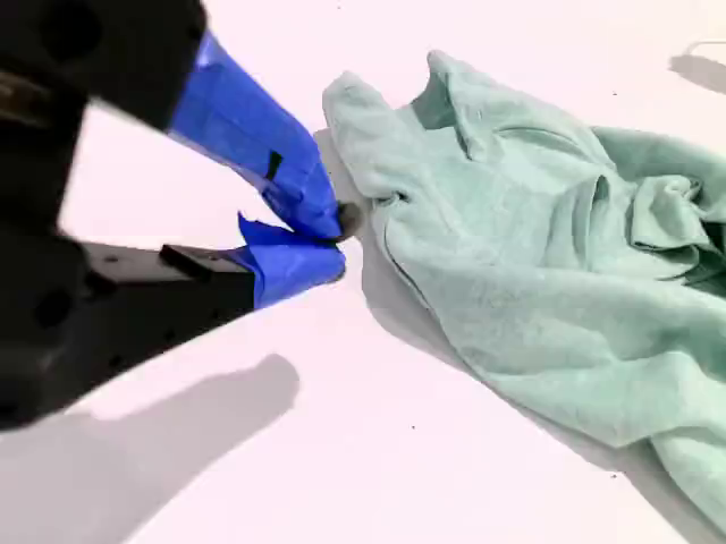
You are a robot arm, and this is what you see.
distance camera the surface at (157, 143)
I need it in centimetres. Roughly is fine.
24
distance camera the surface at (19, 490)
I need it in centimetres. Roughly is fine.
12
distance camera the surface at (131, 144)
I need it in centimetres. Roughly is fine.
24
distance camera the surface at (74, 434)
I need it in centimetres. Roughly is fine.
14
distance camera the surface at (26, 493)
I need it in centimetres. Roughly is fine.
12
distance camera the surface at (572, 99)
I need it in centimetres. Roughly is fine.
30
